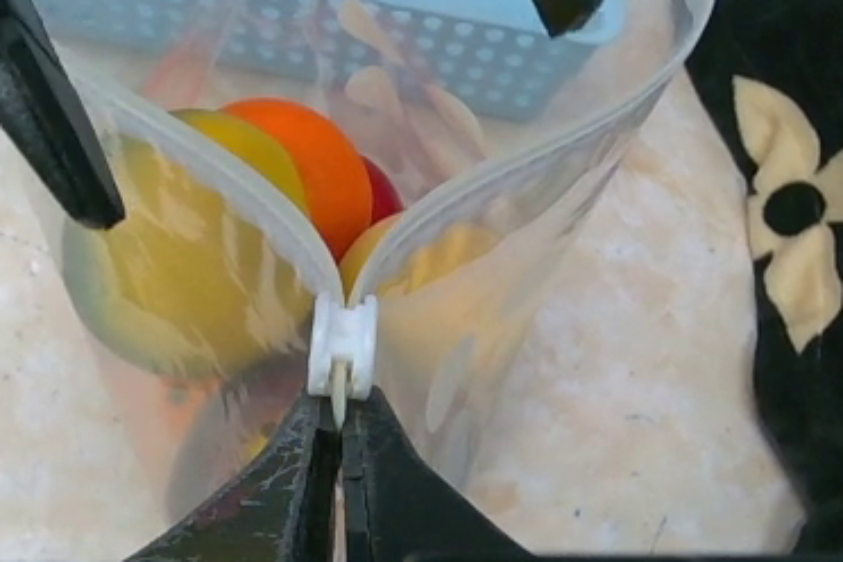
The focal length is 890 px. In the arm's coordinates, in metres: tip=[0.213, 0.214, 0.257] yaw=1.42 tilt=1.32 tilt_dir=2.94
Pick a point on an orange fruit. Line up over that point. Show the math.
Orange fruit: pixel (329, 164)
Spot straight below the gripper: (344, 393)
Gap right in the image ≈ 0.014 m
Gap up in the image ≈ 0.114 m
Image right, in the arm's axes = (cos(yaw), sin(yaw)) = (cos(1.42), sin(1.42)) = (0.150, 0.989)
Image up, in the arm's axes = (-sin(yaw), cos(yaw)) = (-0.989, 0.150)
Move = gap right × image right + gap up × image up = 0.014 × (0.150, 0.989) + 0.114 × (-0.989, 0.150) = (-0.111, 0.031) m
New position = tip + move = (0.213, 0.214) + (-0.111, 0.031) = (0.102, 0.245) m
Length of the move = √((-0.111)² + 0.031²) = 0.115 m
Lined up to begin with (within 0.02 m)? 0.115 ≥ 0.02, so no
